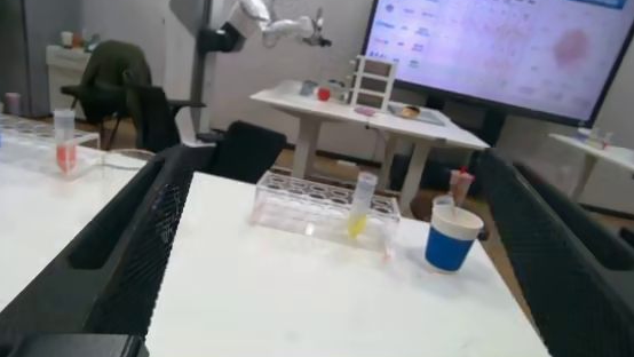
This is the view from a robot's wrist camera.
> How much distance separates the camera from the point at (x=359, y=269)? Roughly is fine.
The scene depth at the point at (x=359, y=269) is 2 ft.
> Point to the yellow-liquid tube.
(x=362, y=207)
> The point at (x=369, y=256) vs the point at (x=541, y=7): is the first one nearer the camera? Return a boolean.
true
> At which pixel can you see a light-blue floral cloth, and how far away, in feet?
I don't see the light-blue floral cloth anywhere in the frame.
